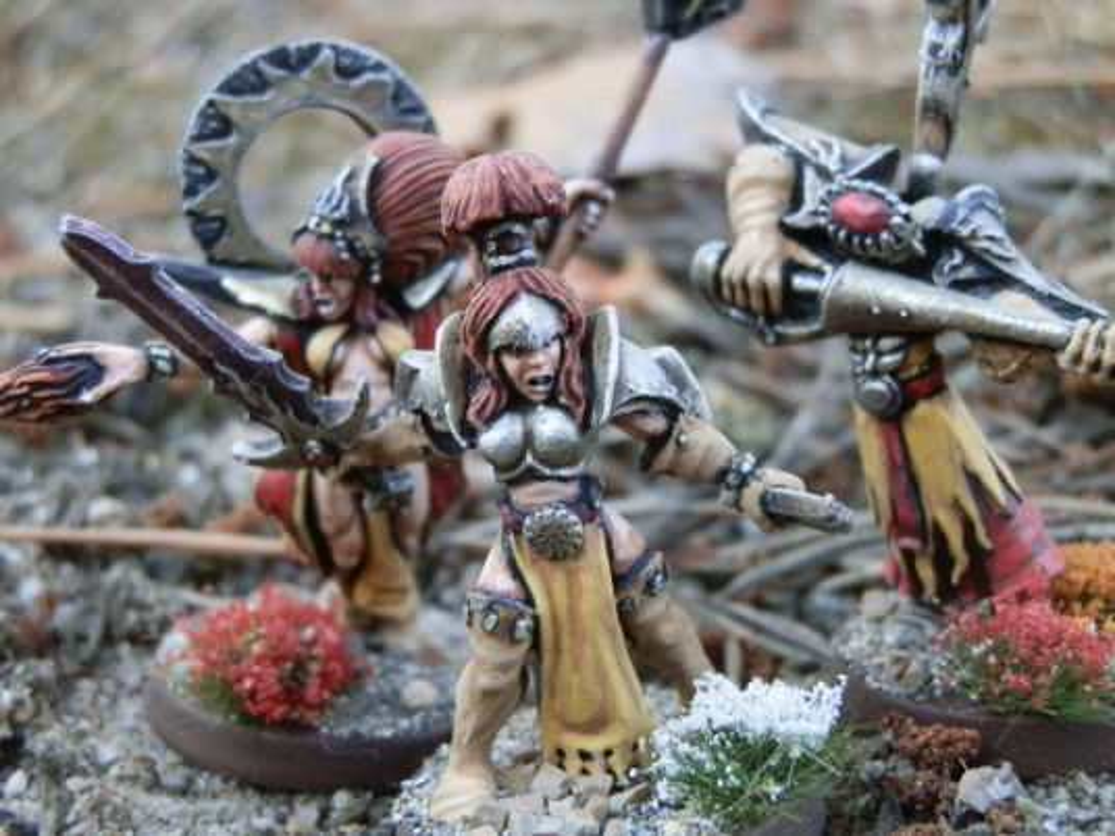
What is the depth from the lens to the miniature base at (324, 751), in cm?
14.8
